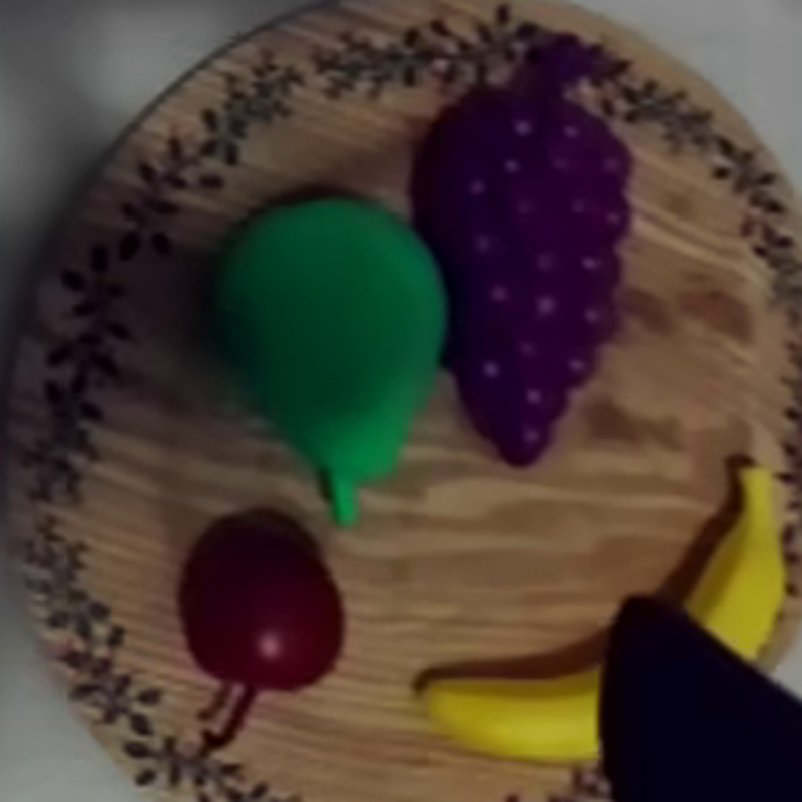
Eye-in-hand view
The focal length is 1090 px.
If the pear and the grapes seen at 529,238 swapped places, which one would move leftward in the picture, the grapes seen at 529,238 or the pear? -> the grapes
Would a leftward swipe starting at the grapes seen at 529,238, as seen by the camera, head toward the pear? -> yes
